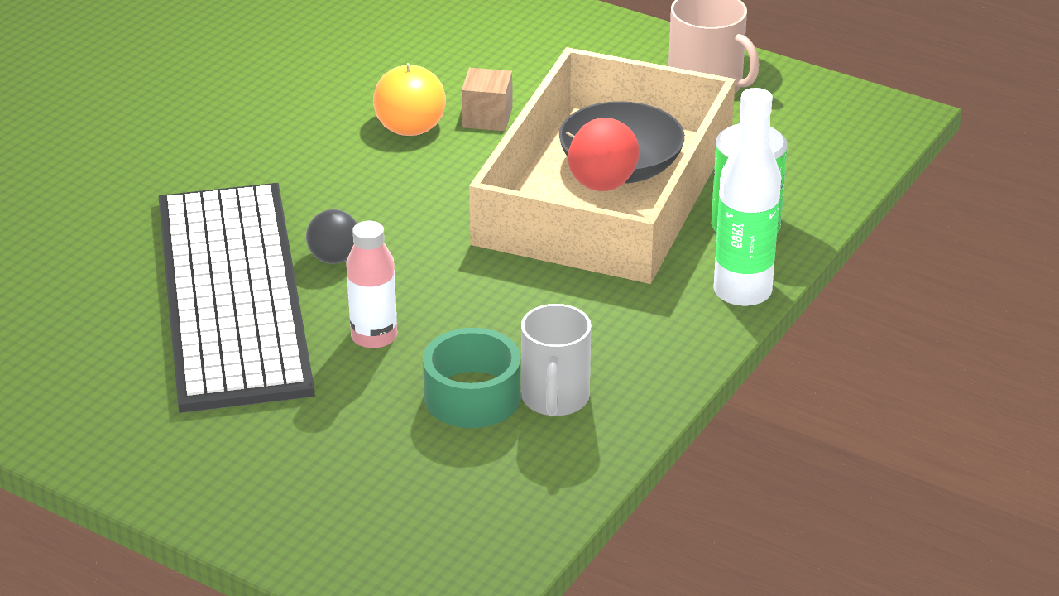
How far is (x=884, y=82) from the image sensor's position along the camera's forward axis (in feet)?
13.972

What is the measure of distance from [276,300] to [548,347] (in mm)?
322

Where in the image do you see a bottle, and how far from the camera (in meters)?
(748, 208), 2.115 meters

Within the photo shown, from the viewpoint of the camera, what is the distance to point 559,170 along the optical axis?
237.9 centimetres

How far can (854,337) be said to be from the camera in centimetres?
360.7

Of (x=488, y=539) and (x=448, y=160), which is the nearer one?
(x=488, y=539)

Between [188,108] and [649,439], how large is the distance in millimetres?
776

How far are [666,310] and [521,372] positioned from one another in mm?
203

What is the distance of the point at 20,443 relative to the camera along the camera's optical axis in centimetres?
201.9

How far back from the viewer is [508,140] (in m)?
2.297

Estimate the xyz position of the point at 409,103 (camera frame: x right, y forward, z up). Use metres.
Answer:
(-0.134, 2.392, 0.217)

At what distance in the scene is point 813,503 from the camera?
10.761ft

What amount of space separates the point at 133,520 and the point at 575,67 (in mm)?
806

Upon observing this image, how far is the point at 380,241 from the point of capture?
2072 millimetres

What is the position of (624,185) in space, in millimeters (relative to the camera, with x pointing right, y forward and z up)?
(104, 2356, 123)

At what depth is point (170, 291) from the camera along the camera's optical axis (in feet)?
7.167

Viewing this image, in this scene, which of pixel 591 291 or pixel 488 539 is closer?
pixel 488 539

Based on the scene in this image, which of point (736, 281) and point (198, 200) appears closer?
point (736, 281)
